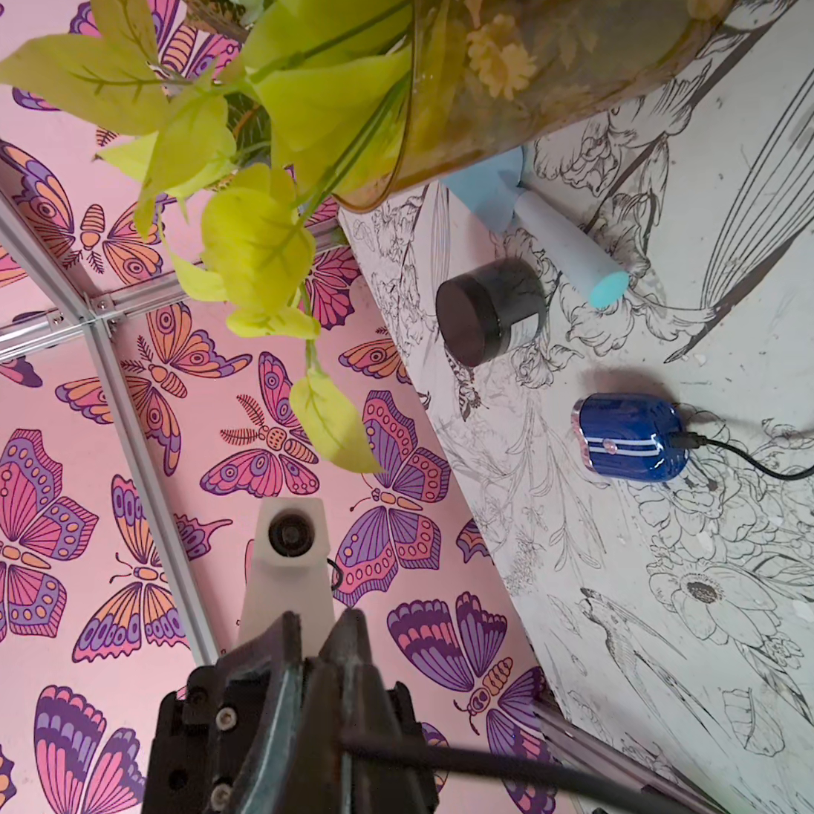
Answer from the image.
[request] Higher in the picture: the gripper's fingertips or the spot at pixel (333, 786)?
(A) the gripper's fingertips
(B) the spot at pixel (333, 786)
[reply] A
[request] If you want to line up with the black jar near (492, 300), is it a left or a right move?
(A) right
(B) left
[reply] A
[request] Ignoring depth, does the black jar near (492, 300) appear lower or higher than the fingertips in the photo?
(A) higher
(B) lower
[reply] A
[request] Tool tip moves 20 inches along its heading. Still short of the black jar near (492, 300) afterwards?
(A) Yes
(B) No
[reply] B
